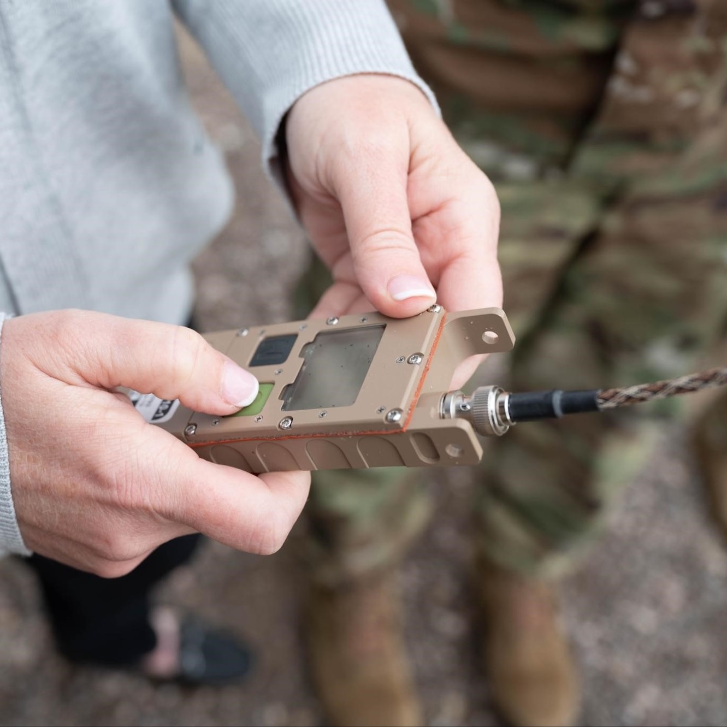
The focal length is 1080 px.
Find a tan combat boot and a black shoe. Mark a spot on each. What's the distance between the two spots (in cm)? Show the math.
Tan combat boot: at (526, 651), depth ≈ 113.9 cm
Black shoe: at (210, 655), depth ≈ 116.8 cm
Gap in the image plane ≈ 33.6 cm
Depth gap = 116.8 - 113.9 = 2.9 cm
Distance = √(gap in the image plane² + depth gap²) = √(33.6² + 2.9²) = 33.7 cm
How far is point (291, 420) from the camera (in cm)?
59.1
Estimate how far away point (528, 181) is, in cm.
93.6
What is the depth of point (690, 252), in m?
0.909
